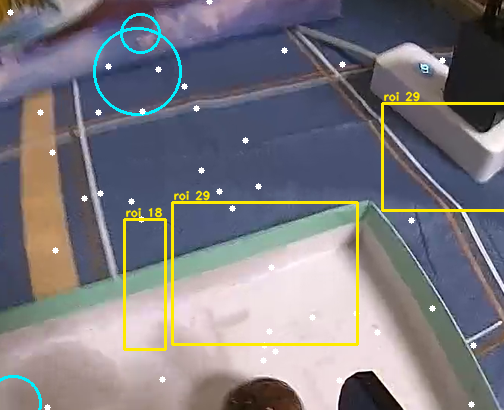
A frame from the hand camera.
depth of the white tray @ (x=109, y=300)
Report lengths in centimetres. 21.0 cm.
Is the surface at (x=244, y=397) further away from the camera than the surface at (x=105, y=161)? no
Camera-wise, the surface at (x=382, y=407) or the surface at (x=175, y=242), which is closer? That's the surface at (x=382, y=407).
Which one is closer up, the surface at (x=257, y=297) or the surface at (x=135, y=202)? Pretty sure it's the surface at (x=257, y=297).
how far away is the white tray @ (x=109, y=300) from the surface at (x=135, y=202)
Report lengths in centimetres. Around 7.3 cm, point to point.
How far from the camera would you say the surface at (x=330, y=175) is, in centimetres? Estimated at 28.5 cm.
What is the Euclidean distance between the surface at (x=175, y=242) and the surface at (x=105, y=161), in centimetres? Approximately 8.2 cm.
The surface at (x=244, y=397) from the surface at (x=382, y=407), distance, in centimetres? Roughly 9.2 cm in a straight line.
